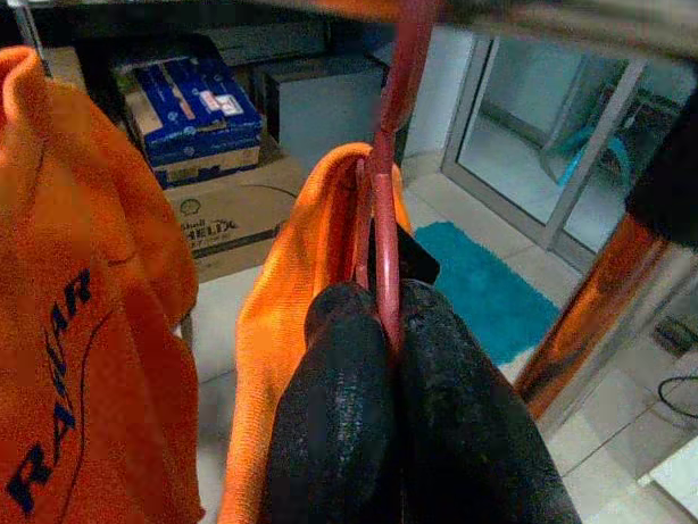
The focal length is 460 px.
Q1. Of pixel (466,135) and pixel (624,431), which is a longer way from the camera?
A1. pixel (466,135)

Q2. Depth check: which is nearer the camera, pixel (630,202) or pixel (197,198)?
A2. pixel (630,202)

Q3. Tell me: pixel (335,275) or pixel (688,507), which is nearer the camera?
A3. pixel (335,275)

